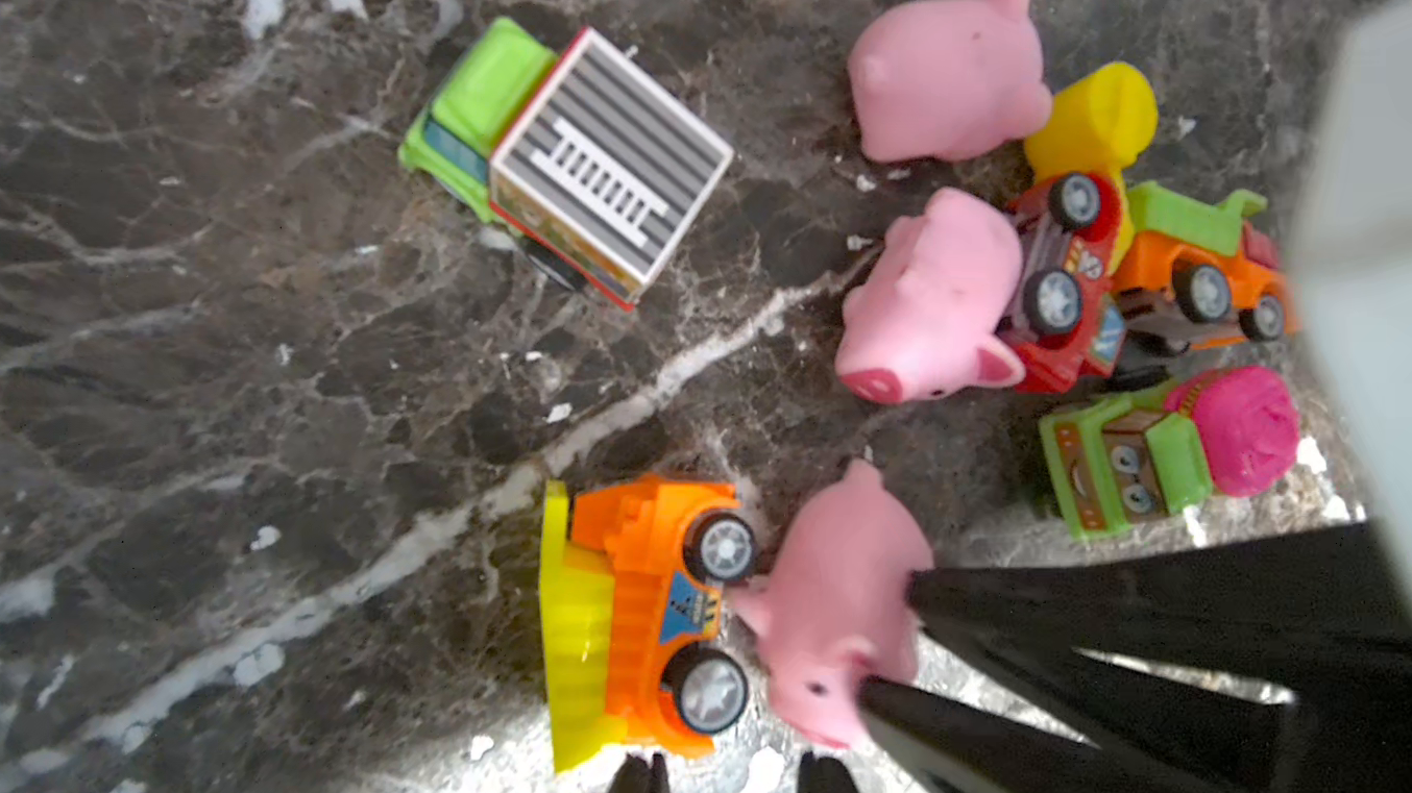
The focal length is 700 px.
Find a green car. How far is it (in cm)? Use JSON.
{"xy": [449, 145], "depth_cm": 11.4}
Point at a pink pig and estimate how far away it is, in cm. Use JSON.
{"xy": [831, 619], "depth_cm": 13.0}
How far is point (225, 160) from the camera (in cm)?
12.4
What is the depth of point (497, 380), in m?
0.14
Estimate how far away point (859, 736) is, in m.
0.14
